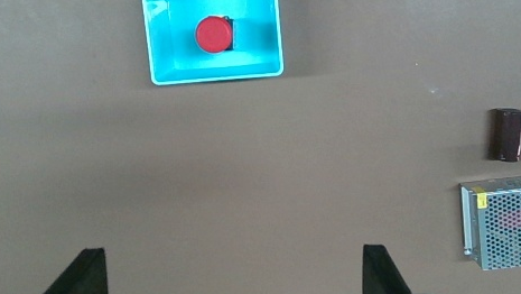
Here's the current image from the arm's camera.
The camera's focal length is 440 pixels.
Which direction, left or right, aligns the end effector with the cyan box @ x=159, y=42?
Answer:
left
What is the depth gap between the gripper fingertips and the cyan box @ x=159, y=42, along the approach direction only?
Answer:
roughly 13.5 inches
